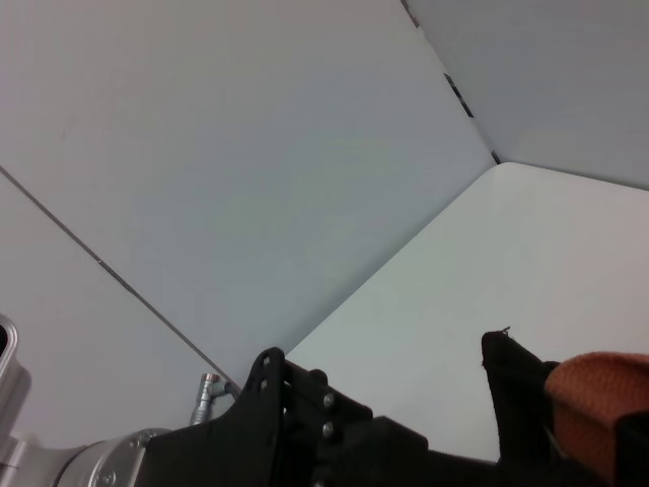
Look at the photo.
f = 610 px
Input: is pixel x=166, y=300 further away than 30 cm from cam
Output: Yes.
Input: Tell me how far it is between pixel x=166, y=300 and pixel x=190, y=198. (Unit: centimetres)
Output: Best guess: 11.1 cm.
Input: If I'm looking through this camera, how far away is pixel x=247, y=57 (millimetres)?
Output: Maybe 596 mm.
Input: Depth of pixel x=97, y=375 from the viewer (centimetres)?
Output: Roughly 63.4 cm.
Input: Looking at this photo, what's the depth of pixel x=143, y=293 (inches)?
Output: Around 24.7 in.
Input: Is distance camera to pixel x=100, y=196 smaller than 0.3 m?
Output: No.
